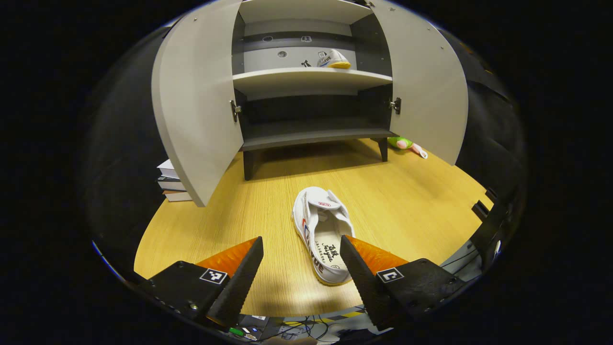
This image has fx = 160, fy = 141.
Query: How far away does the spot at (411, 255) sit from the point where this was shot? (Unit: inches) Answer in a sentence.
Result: The camera is separated from the spot at (411, 255) by 7.6 inches.
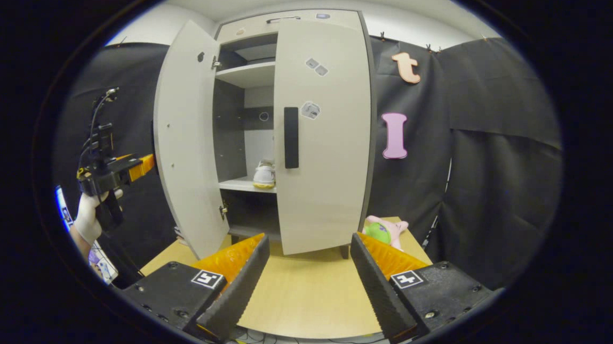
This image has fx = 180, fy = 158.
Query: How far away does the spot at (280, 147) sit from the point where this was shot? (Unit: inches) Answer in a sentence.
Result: The camera is separated from the spot at (280, 147) by 12.9 inches.
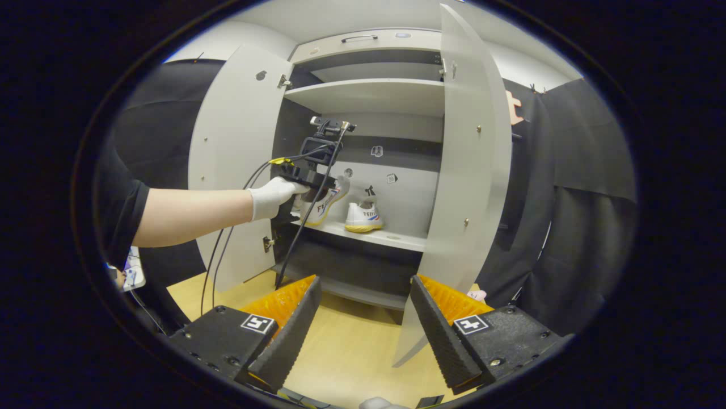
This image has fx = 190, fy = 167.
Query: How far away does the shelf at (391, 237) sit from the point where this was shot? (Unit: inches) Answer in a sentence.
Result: The camera is separated from the shelf at (391, 237) by 15.5 inches.
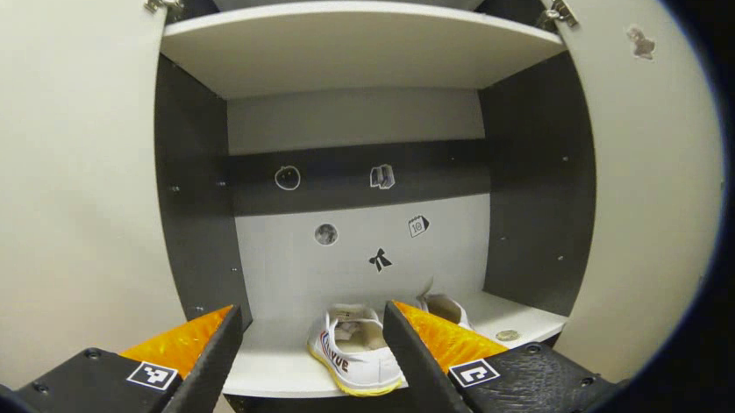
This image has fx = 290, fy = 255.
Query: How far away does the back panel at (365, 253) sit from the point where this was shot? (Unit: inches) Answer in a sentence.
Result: The camera is separated from the back panel at (365, 253) by 19.8 inches.
